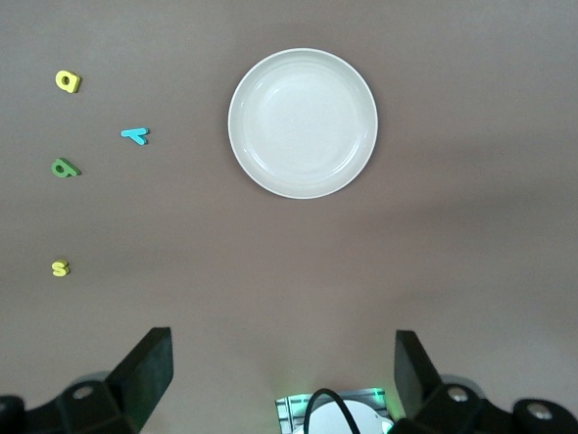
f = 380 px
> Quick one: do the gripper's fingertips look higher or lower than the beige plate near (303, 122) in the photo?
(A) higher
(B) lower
B
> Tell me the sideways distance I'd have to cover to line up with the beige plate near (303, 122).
Right: 0.002 m
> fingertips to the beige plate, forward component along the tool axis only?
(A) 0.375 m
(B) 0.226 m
A
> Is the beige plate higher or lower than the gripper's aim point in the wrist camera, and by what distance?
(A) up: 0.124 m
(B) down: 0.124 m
A
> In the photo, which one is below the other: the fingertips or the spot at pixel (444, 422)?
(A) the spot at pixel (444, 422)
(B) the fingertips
A
